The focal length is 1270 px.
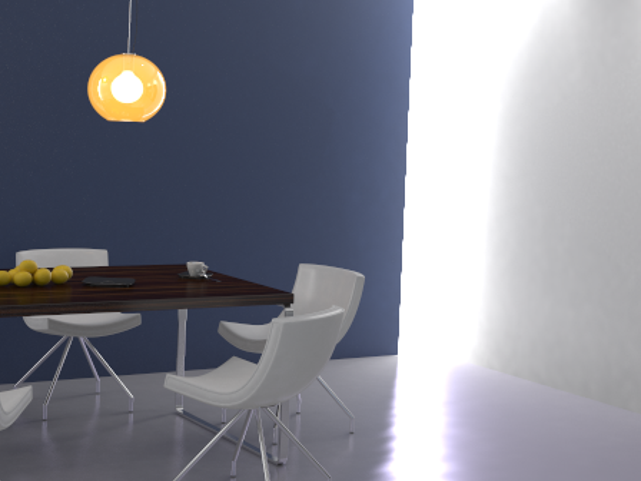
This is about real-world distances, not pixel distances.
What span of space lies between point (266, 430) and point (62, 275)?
141 cm

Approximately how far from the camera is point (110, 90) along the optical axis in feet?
18.6

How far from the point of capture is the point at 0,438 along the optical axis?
610cm

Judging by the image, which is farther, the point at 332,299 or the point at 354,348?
the point at 354,348

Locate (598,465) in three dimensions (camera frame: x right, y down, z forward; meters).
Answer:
(1.31, 1.06, 6.06)

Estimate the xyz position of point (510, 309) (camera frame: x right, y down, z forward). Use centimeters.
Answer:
(121, 44, 813)

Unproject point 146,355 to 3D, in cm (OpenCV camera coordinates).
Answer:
(-105, 69, 771)

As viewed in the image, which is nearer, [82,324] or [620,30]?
[82,324]

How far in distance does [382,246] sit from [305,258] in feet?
1.97

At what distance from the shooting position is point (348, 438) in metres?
6.37

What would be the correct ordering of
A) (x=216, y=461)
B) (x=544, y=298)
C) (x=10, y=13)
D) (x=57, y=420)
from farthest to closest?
1. (x=544, y=298)
2. (x=10, y=13)
3. (x=57, y=420)
4. (x=216, y=461)

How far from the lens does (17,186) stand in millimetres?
7180

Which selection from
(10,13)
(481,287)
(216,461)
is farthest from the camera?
(481,287)

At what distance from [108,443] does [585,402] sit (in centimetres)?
286

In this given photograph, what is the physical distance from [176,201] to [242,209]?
0.46 m

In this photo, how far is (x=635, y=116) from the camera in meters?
7.15

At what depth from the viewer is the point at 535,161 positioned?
25.9 feet

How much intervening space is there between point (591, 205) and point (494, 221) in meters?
0.90

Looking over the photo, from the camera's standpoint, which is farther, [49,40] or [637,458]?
[49,40]

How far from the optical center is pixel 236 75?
25.6 ft

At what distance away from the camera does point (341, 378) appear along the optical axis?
25.6 feet

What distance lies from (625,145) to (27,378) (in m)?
3.67

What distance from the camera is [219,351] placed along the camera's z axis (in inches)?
313
